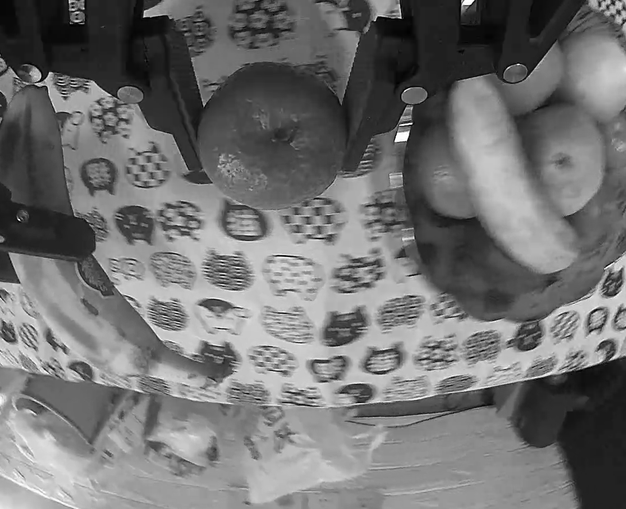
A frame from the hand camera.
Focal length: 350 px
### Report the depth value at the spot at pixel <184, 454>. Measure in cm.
Looks like 59 centimetres.

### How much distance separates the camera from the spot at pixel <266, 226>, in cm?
About 24 centimetres.

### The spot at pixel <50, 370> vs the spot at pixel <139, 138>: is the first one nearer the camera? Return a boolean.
false

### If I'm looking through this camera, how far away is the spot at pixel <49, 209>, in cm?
10 centimetres or so.

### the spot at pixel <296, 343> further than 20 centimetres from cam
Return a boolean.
true

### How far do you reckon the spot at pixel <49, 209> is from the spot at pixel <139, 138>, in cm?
Close to 14 centimetres.

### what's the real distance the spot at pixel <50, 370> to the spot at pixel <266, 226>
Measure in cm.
Just about 33 centimetres.

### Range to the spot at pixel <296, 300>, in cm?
It's roughly 26 centimetres from the lens.

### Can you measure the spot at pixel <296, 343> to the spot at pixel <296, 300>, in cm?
Just about 4 centimetres.

